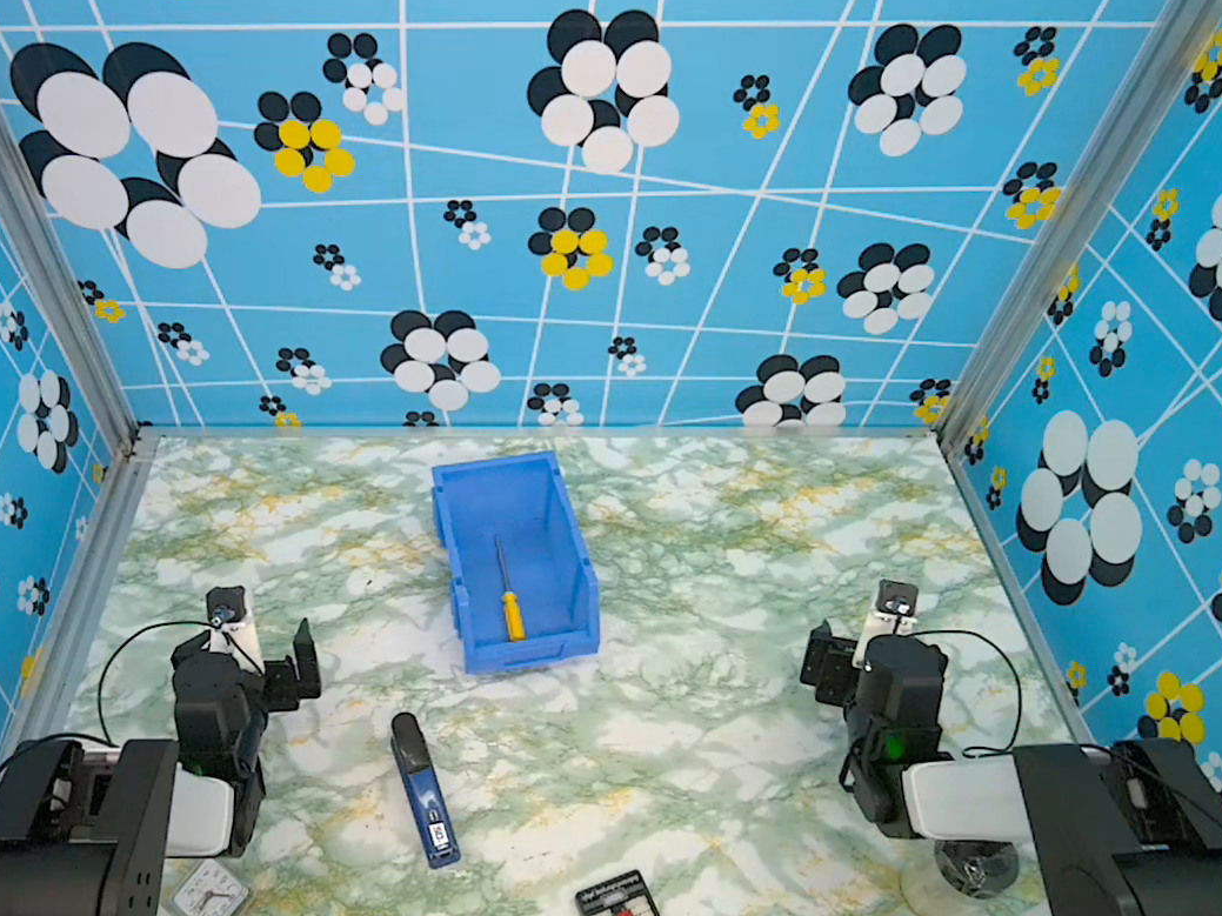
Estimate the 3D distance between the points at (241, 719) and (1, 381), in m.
0.52
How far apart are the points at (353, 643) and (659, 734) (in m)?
0.36
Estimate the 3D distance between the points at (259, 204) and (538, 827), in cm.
75.7
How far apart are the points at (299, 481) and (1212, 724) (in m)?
1.04
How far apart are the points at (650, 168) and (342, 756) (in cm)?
72.8
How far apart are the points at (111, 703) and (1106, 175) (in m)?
1.22
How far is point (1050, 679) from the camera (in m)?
1.03
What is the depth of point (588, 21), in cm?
85.8
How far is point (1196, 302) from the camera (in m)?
0.84
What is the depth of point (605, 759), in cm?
92.4
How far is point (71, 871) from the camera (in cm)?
46.1
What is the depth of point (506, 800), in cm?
89.5
